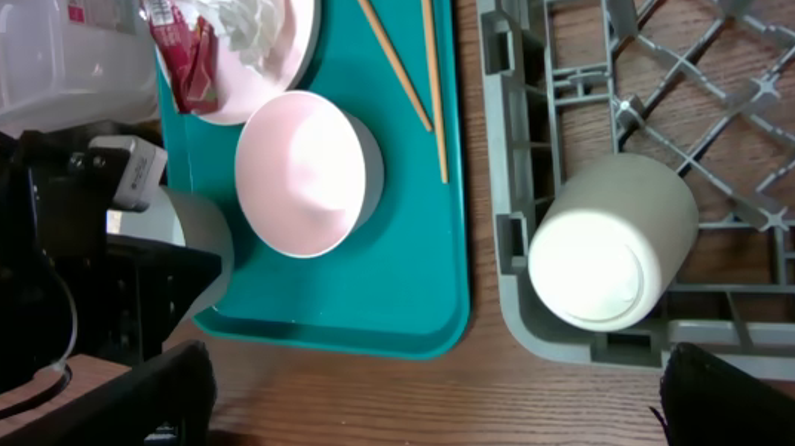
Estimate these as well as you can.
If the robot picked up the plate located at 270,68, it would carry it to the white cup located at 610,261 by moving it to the right in the frame.
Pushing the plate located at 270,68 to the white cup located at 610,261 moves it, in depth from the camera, closer
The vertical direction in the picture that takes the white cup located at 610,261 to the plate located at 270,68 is up.
